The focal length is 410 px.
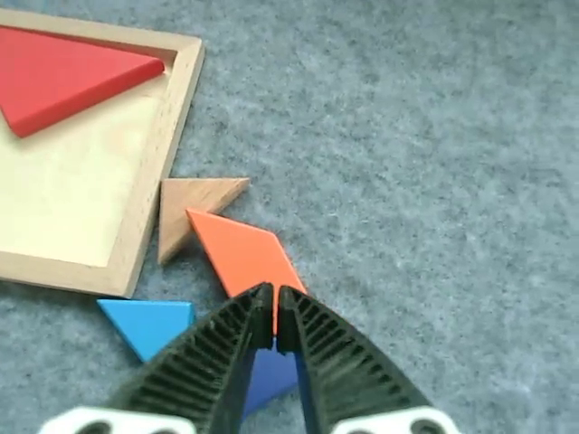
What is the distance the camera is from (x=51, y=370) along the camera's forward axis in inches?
5.68

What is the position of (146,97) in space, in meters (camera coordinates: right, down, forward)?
(-0.070, -0.054, 0.185)

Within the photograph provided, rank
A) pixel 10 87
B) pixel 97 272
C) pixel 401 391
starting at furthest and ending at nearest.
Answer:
pixel 10 87 > pixel 97 272 > pixel 401 391

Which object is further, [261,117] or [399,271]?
[261,117]

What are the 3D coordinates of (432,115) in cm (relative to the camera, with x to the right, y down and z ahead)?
(6.2, -4.8, 19.2)

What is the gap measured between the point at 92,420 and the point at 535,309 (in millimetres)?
157

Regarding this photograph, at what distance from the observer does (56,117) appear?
0.173m

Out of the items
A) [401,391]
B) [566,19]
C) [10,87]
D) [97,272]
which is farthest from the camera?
[566,19]

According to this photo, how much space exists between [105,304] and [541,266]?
17.0 cm

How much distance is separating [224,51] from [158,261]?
0.110 m

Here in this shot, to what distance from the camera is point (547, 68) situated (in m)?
0.206

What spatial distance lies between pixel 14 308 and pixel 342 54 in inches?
7.03

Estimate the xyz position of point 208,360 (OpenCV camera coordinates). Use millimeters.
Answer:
(-21, 32, 92)

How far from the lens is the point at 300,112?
18.9cm

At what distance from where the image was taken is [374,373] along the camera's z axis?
0.089 m

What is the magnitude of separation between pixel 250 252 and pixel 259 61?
102 mm

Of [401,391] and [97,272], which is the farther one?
[97,272]

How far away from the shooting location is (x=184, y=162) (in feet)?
0.581

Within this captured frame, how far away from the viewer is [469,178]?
0.181 m

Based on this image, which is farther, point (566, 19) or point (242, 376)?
point (566, 19)

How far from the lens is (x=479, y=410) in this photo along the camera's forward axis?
0.482 ft

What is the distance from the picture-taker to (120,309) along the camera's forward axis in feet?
0.474

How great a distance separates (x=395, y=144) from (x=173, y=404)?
0.144 m
